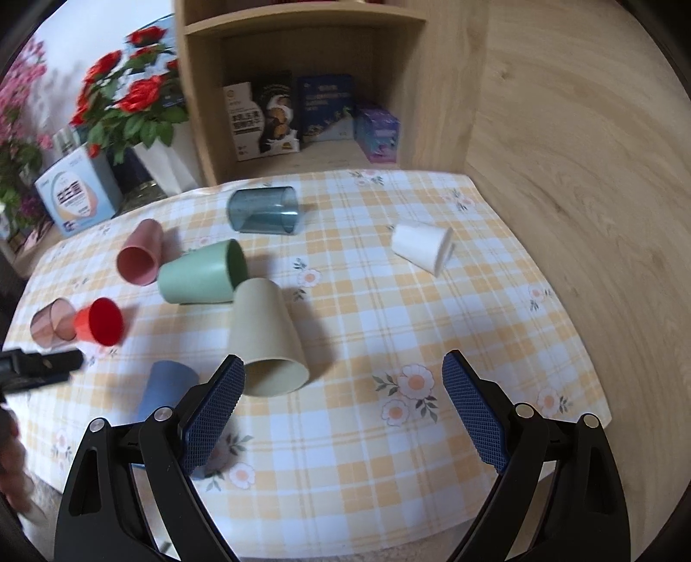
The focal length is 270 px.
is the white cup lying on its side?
yes, the white cup is tipped over on its side.
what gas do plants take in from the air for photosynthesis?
plants take in carbon dioxide for photosynthesis.
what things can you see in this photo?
there are several cups in different colours, a checked tablecloth with flowers on it, a wooden shelf with some boxes, red and pink flowers, and a gripper.
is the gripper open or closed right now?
the gripper is open, with a wide gap between its two fingers.
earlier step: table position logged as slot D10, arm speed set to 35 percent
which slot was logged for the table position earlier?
the table position was logged as slot D10.
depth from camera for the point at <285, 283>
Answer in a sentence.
The point at <285, 283> sits about 330 millimetres away.
